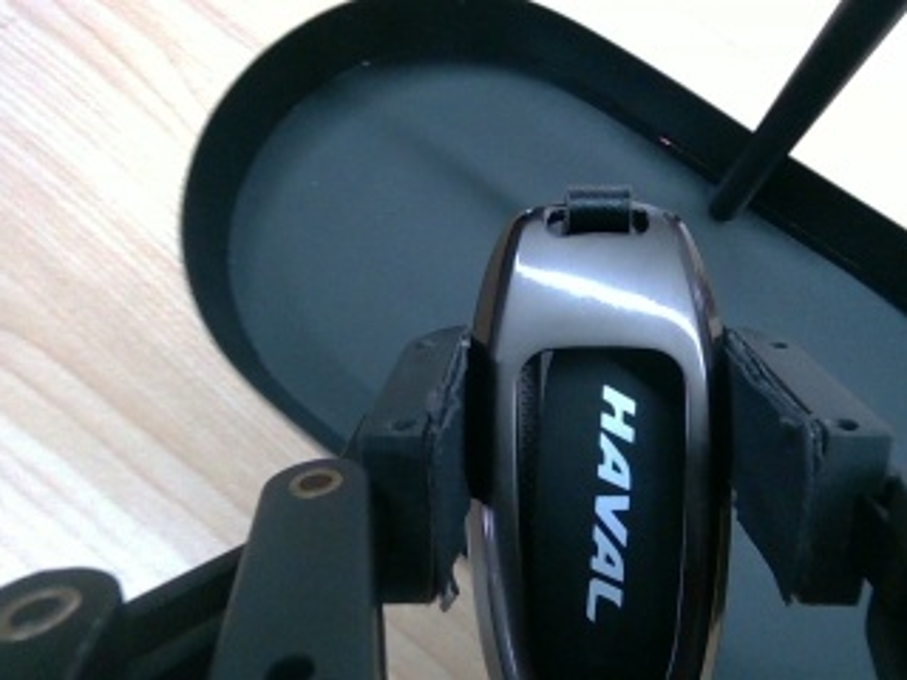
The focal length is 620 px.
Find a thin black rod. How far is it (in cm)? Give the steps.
Location: (797, 117)
Edges: (783, 86), (819, 114)
Apparent size = sqrt((819 - 783)^2 + (114 - 86)^2) = 46 px
True size ≈ 1.2 cm
Distance = focal length * true size / apparent size = 620 * 1.2 / 46 = 16.2 cm
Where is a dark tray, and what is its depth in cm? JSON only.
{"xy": [418, 120], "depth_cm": 22.6}
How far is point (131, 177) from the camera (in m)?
0.219
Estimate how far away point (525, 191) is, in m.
0.221
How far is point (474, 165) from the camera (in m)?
0.223
